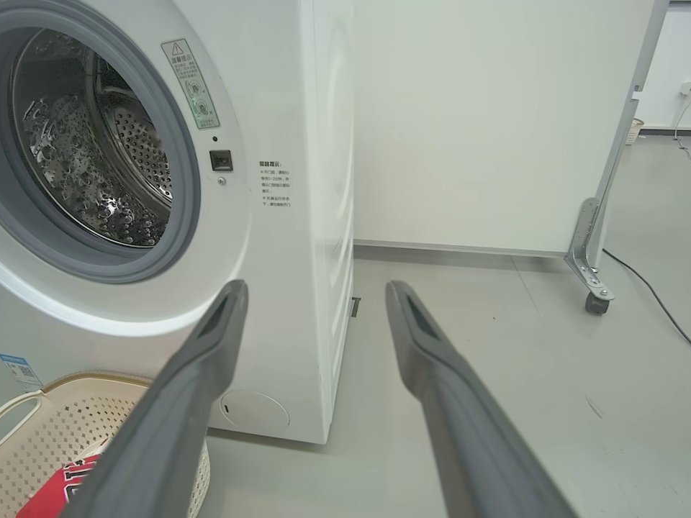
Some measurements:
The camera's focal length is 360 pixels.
distance camera to the cream basket @ <51, 424> (inches) ... 17.6
the red numbered clothes @ <57, 492> depth from viewpoint (inches) ... 14.5
range to the point at <628, 80> (inches) ... 30.2
